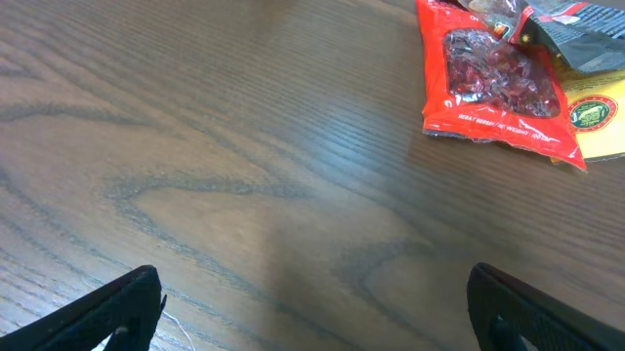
distance camera point [80, 50]
Use centimetres. No need to be exact. Leave out the unit. 22
Could you tell me how far apart point [282, 175] and point [322, 22] really are? Use centimetres. No need to be exact. Leave out the unit. 14
Depth-wise, which is further back, point [349, 134] or point [70, 216]? point [349, 134]
Depth of point [408, 280] from the viewer? Use centimetres. No need to be exact. Leave out the unit. 18
